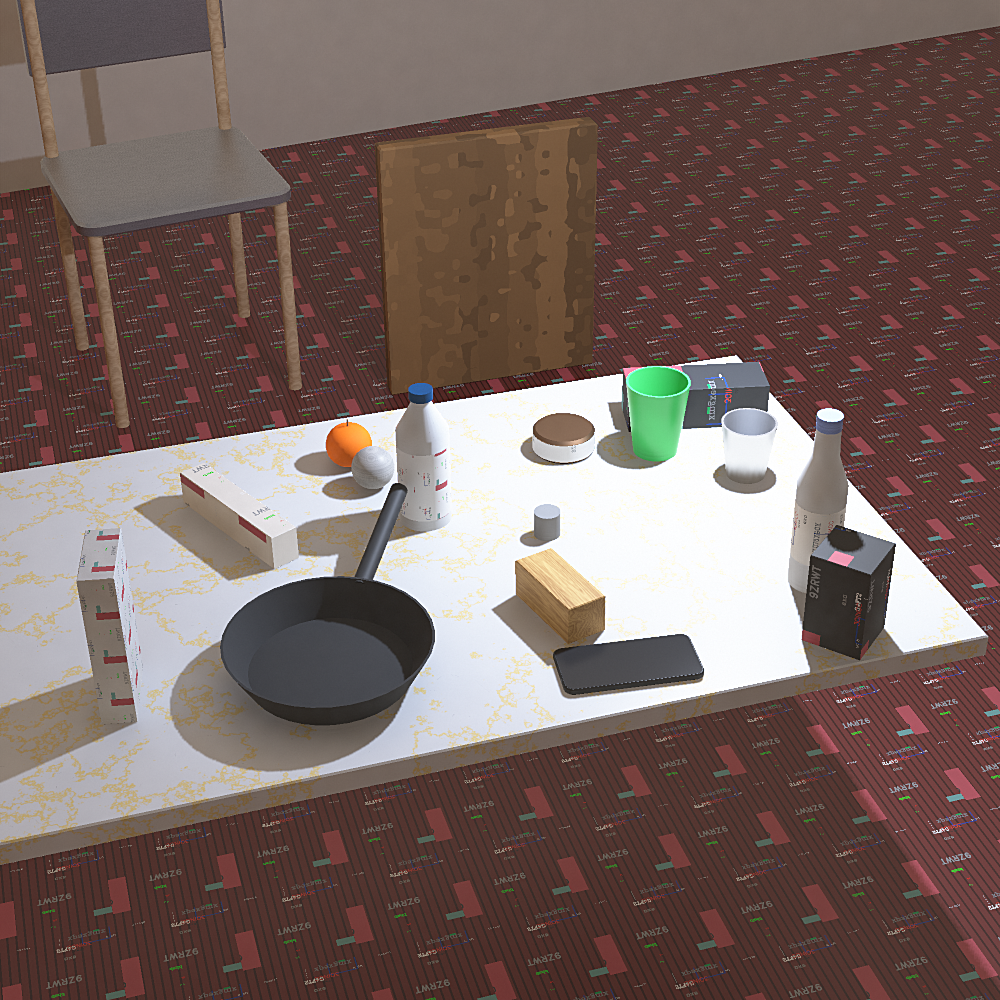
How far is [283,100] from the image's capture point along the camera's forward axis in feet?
15.884

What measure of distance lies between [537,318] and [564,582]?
1.770m

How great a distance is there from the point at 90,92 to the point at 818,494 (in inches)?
125.90

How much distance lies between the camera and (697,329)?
3.935 metres

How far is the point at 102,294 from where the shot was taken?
3.418 metres

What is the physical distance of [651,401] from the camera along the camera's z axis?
224.9 cm

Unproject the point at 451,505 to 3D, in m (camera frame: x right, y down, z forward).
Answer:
(-0.062, 0.007, 2.195)

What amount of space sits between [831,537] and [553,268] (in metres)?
1.800

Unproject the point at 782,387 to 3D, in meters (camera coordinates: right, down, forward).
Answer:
(0.611, -0.243, 3.704)

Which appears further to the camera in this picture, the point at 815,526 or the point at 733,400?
the point at 733,400

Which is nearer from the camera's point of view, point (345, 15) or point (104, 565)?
point (104, 565)

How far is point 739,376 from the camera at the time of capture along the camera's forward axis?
7.795ft

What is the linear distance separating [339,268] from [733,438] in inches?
85.73

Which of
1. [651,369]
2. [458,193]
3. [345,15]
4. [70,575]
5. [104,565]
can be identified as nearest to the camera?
[104,565]

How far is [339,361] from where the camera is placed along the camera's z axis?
3823mm

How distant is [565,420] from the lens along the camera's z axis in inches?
91.96

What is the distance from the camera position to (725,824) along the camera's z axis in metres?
2.584
